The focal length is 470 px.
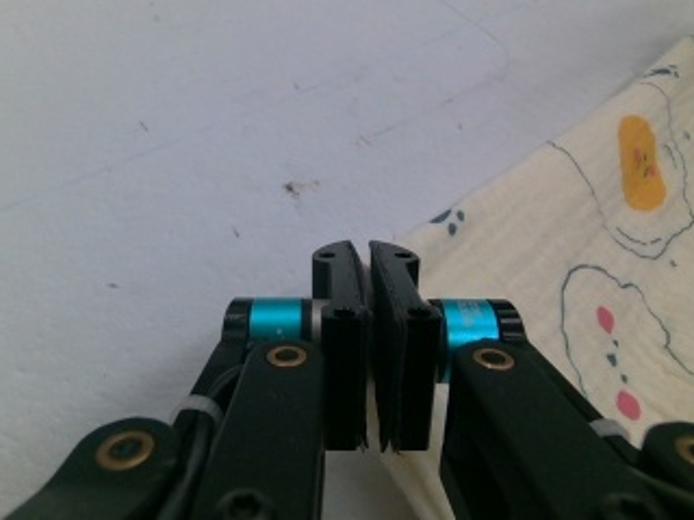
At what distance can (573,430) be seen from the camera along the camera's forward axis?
0.193 feet

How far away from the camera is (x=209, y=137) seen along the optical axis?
167 mm

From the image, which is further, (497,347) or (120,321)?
(120,321)

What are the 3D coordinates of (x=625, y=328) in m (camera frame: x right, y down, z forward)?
(0.093, 0.023, 0.165)

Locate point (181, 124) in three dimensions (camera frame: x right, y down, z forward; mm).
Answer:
(-61, -50, 167)

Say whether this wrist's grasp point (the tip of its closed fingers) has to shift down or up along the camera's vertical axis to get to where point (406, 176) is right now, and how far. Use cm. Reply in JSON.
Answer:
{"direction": "up", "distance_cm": 3.8}

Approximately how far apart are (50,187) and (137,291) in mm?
48

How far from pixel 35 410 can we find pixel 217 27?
17.9 centimetres

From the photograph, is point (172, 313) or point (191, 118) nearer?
point (172, 313)

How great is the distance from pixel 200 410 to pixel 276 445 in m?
0.02

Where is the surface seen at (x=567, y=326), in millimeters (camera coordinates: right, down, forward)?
(69, 21, 152)

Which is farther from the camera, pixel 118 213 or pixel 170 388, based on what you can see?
pixel 118 213

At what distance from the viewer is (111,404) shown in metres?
0.10

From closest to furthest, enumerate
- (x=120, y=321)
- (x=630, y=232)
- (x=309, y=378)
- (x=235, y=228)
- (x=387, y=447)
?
(x=309, y=378) → (x=387, y=447) → (x=120, y=321) → (x=235, y=228) → (x=630, y=232)

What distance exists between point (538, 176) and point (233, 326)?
15.2cm

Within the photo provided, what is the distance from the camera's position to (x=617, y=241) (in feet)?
0.62

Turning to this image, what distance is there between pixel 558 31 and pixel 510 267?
8.03 inches

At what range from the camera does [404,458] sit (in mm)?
94

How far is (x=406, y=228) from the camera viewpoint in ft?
0.54

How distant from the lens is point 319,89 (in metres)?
0.20

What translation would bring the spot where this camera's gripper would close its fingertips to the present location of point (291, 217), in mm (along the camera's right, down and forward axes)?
(-21, -20, 41)

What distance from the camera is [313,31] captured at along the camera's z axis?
227 millimetres

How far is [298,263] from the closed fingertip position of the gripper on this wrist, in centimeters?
3.5

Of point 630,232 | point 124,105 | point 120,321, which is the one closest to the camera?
point 120,321

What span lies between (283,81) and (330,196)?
67 millimetres

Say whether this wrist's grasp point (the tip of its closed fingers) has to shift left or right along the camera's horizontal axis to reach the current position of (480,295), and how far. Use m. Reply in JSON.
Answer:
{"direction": "right", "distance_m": 0.039}

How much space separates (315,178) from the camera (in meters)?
0.17
